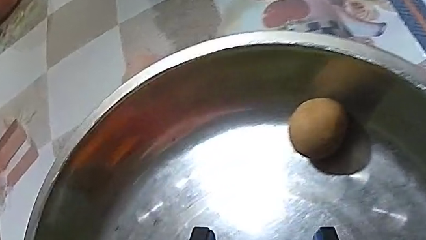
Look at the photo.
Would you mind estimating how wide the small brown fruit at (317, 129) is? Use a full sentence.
The breadth of the small brown fruit at (317, 129) is about 27 mm.
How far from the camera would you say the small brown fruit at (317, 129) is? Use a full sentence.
Seen from the camera, the small brown fruit at (317, 129) lies at a depth of 165 mm.
